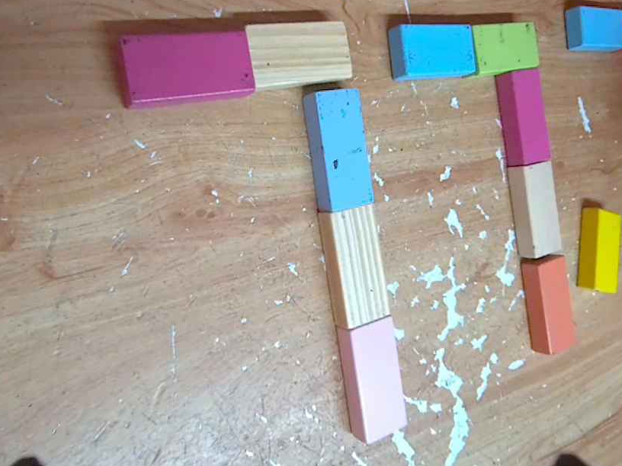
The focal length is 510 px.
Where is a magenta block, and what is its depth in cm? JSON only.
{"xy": [174, 66], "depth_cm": 23.2}
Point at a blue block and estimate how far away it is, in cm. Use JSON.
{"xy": [331, 107], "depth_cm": 27.2}
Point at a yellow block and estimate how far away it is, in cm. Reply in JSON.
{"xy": [601, 225], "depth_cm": 38.3}
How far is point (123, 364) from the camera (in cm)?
23.2
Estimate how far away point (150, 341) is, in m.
0.238
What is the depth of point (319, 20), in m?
0.286
